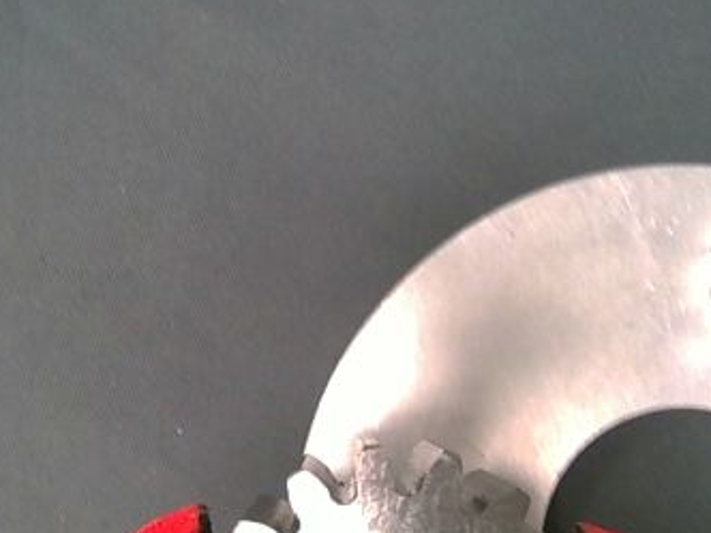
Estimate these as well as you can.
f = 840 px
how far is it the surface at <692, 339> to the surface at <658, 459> approximately 2.3 centimeters
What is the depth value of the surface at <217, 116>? approximately 16.1 centimeters
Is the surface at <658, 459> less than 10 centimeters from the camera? no
